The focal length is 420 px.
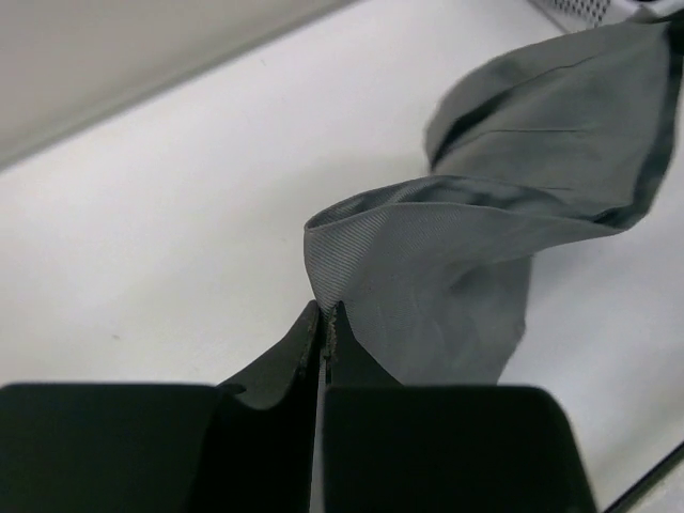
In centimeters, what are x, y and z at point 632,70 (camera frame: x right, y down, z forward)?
(16.6, -10.9, 23.7)

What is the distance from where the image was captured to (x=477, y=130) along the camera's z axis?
0.323 m

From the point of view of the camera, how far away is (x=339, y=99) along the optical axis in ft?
1.855

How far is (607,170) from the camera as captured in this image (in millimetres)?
252

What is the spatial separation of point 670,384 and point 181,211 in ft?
1.892

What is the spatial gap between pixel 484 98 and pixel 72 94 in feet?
1.699

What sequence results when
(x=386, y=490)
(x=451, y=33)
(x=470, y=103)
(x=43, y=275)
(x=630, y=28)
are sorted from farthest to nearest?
(x=451, y=33), (x=43, y=275), (x=470, y=103), (x=630, y=28), (x=386, y=490)

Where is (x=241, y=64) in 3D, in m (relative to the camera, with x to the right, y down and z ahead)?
(-0.142, -0.275, 0.587)

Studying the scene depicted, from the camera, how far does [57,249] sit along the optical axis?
0.487 m

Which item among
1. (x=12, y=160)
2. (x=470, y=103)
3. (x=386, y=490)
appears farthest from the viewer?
(x=12, y=160)

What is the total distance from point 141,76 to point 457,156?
47.2 centimetres

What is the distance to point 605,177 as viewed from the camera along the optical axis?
252mm

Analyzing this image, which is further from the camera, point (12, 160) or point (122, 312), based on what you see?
point (12, 160)

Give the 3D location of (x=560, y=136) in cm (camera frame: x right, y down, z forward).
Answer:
(14.0, -8.0, 26.7)

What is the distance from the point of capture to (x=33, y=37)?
0.462 m

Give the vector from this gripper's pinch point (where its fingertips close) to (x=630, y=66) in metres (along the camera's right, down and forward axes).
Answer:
(0.171, -0.127, 0.088)

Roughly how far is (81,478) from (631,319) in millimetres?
551

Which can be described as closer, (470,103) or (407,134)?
(470,103)

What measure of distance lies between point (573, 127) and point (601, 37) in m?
0.053

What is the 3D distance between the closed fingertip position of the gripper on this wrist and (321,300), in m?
0.009

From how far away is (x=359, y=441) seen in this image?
0.102 feet

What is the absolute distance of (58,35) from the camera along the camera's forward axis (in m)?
0.474

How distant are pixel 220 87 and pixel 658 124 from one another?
508mm

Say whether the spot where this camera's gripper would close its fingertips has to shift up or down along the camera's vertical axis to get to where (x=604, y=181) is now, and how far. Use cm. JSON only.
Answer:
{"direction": "up", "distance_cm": 6.5}

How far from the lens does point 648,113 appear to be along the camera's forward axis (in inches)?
9.45

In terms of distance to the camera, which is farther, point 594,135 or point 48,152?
point 48,152

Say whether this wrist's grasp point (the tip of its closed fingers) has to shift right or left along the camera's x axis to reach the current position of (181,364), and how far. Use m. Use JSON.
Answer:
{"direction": "left", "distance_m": 0.164}
